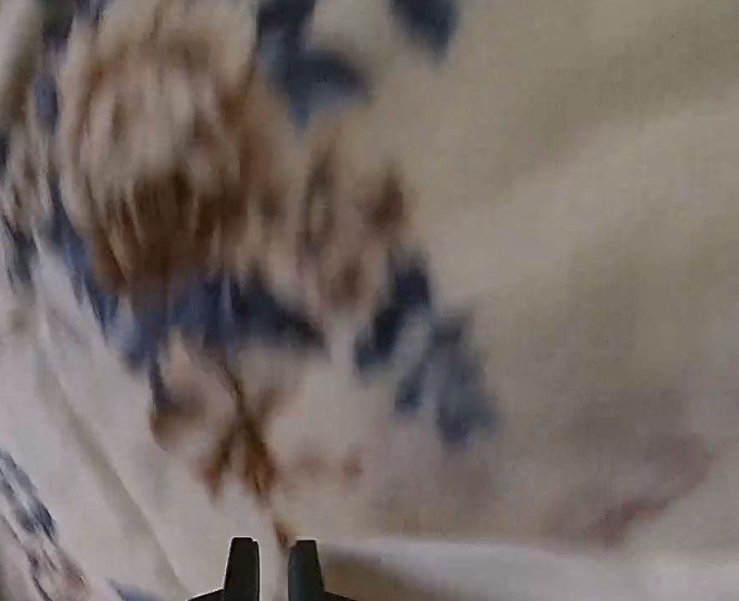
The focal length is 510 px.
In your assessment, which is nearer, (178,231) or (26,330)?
(178,231)

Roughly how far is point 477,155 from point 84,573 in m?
0.264

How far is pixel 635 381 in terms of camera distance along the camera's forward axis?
0.086 metres

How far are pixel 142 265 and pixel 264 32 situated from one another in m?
0.074

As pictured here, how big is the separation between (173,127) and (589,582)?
0.144 m

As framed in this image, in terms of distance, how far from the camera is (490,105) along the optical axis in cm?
8.7

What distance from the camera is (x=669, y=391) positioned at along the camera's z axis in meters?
0.083

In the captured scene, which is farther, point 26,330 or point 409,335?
point 26,330

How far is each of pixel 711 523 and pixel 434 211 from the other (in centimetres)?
8.2

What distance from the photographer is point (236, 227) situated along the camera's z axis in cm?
12.0

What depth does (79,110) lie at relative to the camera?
0.443 ft

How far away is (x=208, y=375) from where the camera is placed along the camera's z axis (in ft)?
0.443

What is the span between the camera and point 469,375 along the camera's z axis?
10.1 centimetres

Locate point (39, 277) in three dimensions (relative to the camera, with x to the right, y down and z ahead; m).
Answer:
(-0.119, -0.014, 0.165)

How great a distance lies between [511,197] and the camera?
91 mm

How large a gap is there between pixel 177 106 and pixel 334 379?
0.078m

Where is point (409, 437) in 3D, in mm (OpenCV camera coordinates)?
(9, 29, 110)

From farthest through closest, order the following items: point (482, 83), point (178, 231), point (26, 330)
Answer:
1. point (26, 330)
2. point (178, 231)
3. point (482, 83)

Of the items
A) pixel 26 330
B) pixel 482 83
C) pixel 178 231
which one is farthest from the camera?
pixel 26 330

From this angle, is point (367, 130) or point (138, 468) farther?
point (138, 468)

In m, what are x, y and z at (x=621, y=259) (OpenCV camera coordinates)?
(0.044, -0.009, 0.084)

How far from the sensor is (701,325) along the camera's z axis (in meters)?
0.078

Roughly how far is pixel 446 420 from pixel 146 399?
0.097 meters
